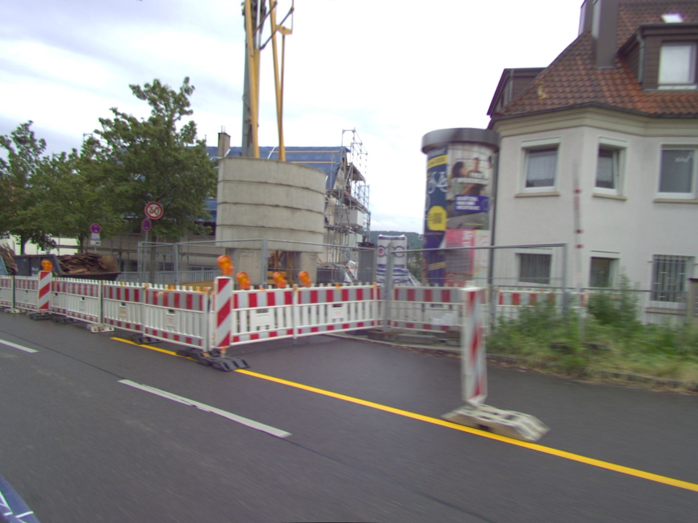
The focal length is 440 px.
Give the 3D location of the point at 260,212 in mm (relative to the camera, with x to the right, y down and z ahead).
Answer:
(-2377, -1268, 11572)

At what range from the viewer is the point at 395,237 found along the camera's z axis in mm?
16947

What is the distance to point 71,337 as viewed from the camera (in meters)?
10.7

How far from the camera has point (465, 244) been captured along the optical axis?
23267mm

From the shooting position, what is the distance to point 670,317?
7575 mm

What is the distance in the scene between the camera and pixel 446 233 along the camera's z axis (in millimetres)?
24637

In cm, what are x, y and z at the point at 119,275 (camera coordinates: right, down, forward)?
(-742, 45, 1379)

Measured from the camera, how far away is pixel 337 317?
13.3 metres

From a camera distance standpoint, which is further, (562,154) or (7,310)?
(7,310)

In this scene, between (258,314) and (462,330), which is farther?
(462,330)

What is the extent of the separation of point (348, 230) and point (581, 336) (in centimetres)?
2042

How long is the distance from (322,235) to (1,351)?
8184 mm

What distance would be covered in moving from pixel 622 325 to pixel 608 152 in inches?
294

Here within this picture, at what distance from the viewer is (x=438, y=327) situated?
343 inches

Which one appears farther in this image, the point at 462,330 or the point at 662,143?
the point at 662,143

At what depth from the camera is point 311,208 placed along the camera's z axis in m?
12.5

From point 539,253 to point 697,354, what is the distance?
6.17 meters

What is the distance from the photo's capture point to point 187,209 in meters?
15.5

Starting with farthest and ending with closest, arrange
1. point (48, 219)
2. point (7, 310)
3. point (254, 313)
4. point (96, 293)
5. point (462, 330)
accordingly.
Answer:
point (48, 219) → point (7, 310) → point (96, 293) → point (462, 330) → point (254, 313)

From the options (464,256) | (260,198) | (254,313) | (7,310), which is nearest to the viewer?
(254,313)

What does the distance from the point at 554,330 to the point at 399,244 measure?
9761 mm

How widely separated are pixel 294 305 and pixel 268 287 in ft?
2.03

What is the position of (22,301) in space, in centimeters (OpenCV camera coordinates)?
(-986, 118, 1283)
